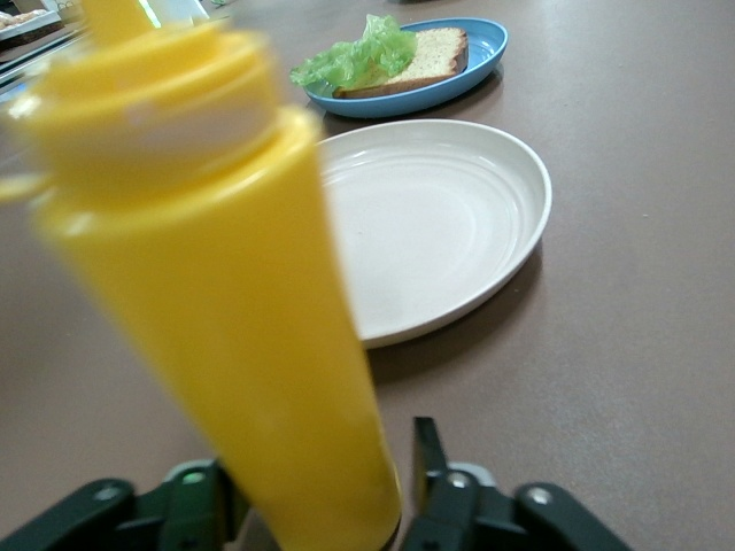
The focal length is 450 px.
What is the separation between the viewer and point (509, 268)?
187 millimetres

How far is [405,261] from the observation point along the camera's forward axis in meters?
0.24

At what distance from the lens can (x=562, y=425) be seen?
0.16 meters

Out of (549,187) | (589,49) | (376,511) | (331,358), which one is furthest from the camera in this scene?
(589,49)

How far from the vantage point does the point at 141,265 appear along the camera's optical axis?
0.06m

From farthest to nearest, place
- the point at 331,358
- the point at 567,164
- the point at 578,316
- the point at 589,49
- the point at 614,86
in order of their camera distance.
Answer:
the point at 589,49 > the point at 614,86 > the point at 567,164 > the point at 578,316 > the point at 331,358

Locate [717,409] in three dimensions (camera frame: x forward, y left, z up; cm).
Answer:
(15.5, -12.2, -4.6)

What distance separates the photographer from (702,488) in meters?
0.14

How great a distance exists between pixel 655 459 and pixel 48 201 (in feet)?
0.59

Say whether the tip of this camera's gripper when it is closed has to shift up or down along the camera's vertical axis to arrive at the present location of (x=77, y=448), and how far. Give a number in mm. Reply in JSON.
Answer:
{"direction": "down", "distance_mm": 21}

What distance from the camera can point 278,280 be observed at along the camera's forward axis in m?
0.08

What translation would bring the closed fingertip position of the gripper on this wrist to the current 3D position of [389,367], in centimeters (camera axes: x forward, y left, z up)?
(3.6, -2.0, 1.9)

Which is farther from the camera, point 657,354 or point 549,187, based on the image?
point 549,187

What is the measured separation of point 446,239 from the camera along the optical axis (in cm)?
24.7

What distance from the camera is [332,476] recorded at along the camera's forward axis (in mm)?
113

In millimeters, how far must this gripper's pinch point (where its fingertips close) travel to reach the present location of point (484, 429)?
55

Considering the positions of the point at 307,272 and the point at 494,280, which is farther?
the point at 494,280

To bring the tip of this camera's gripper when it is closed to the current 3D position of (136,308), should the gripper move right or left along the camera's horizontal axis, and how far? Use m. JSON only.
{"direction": "left", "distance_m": 0.025}

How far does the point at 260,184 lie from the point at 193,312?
23mm

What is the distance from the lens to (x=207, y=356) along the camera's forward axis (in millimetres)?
76

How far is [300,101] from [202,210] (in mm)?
449

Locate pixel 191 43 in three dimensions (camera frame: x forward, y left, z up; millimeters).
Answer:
(61, 25, 32)

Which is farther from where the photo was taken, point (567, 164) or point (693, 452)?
point (567, 164)

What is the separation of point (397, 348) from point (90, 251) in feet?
0.52

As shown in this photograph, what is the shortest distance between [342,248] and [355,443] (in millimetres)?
160

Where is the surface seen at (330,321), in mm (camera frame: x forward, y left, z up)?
(94, 8, -9)

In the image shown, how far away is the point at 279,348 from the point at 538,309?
0.505ft
